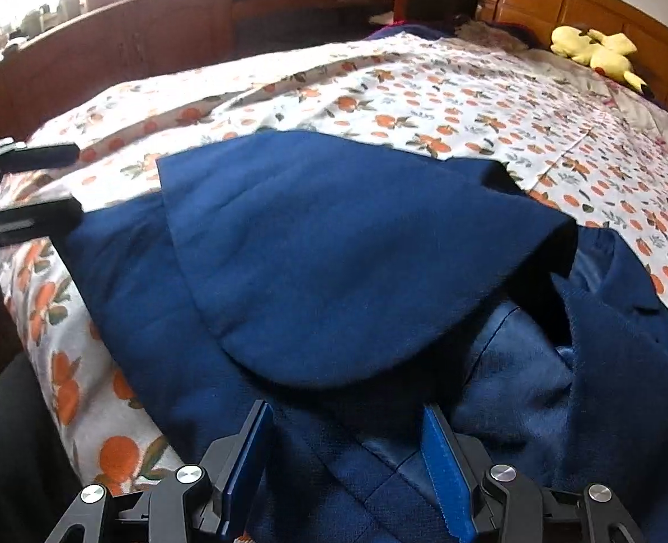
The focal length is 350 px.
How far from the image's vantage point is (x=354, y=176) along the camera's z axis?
0.165m

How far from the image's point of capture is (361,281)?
128 millimetres

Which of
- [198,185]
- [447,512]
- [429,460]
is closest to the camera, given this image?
[447,512]

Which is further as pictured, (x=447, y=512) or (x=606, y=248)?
(x=606, y=248)

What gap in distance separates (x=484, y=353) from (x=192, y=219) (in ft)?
0.549

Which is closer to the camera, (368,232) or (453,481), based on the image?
(453,481)

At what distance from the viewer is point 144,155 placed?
32.8 cm

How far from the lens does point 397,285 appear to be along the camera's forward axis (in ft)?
0.400

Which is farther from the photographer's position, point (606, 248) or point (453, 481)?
point (606, 248)

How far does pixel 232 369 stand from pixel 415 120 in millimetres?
393

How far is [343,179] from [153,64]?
3.771 feet

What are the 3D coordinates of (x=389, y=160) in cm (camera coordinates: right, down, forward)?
(2.8, -5.8, 16.9)

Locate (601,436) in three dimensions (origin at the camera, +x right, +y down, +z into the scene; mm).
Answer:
(83, 48, 73)

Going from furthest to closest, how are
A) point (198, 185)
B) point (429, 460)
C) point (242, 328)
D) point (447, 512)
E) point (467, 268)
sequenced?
1. point (198, 185)
2. point (242, 328)
3. point (467, 268)
4. point (429, 460)
5. point (447, 512)

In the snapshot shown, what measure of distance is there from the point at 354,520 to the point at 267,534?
0.112ft

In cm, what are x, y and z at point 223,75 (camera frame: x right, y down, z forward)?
(-21.3, -38.6, 56.8)

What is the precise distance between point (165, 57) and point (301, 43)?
0.619m

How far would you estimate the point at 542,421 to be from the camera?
0.082 metres

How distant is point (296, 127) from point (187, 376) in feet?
1.054

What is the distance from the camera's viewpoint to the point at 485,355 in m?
0.102

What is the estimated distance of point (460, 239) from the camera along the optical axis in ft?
0.402

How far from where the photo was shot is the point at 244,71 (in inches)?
22.70

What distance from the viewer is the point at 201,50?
98.7 cm
